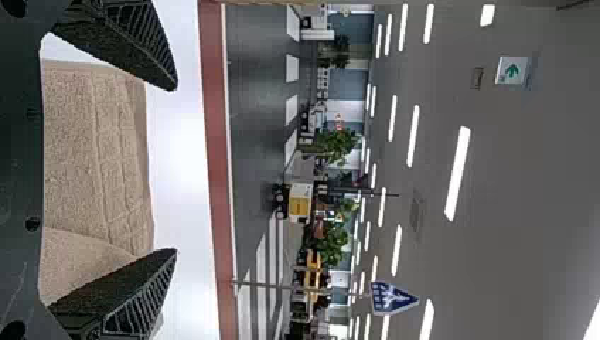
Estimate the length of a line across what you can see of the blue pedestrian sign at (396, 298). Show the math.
Real span ≈ 48.2 cm
Edge pixels: (372, 298), (418, 298)
Apparent span = 418 - 372 = 46 px
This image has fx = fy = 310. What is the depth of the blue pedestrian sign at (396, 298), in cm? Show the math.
Distance = focal length * real span / apparent span = 310 * 48.2 / 46 = 324.8 cm
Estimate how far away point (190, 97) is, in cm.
46.8
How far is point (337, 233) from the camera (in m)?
11.246
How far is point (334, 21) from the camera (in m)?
13.559
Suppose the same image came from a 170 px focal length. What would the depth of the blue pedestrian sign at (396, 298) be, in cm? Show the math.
Distance = focal length * real span / apparent span = 170 * 48.2 / 46 = 178.1 cm
